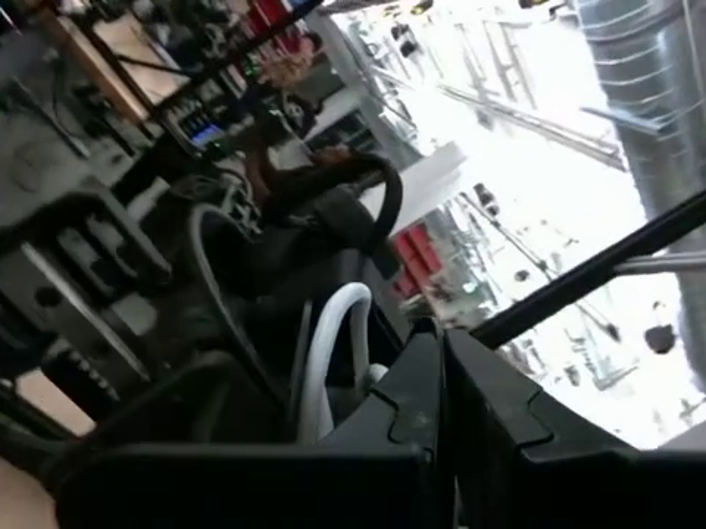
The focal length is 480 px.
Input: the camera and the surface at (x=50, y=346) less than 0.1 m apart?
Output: no
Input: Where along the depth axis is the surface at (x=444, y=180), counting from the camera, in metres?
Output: about 5.247 m
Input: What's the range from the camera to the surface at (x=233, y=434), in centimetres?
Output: about 14.0 cm
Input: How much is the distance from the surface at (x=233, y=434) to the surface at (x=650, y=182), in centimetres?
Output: about 317.5 cm
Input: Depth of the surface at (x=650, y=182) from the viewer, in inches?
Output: about 106.1 in
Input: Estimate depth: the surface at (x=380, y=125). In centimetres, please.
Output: about 524.5 cm
